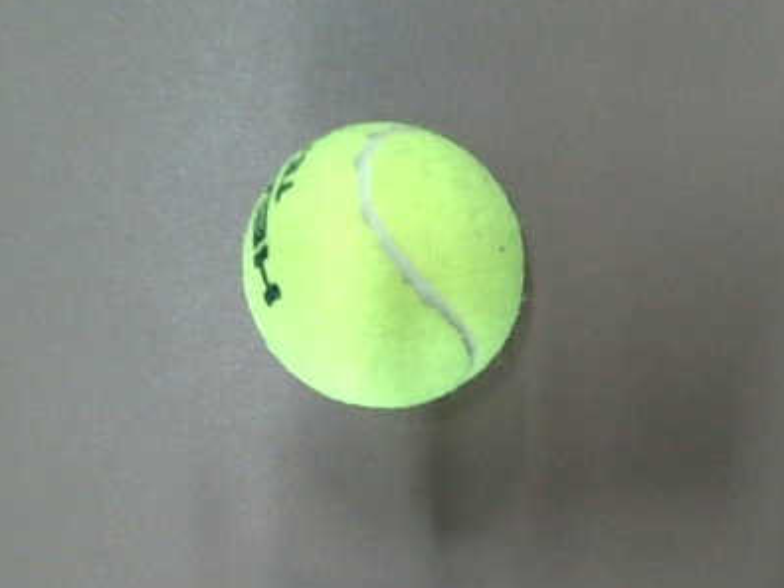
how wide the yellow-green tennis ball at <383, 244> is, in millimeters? 63
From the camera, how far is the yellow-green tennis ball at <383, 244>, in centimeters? 15.5
